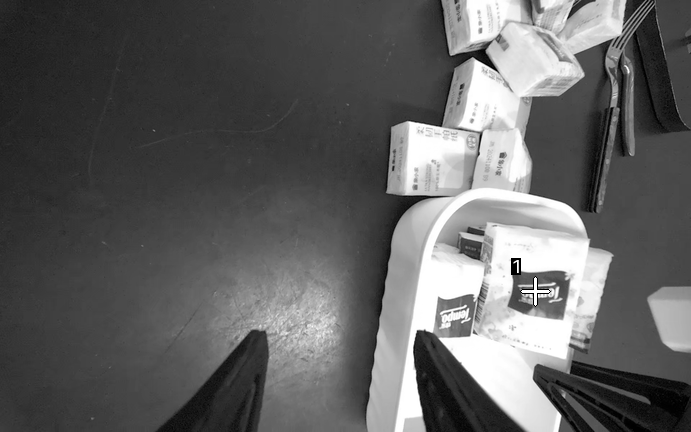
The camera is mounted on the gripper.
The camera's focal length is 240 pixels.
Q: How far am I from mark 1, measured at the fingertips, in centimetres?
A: around 15.3 cm
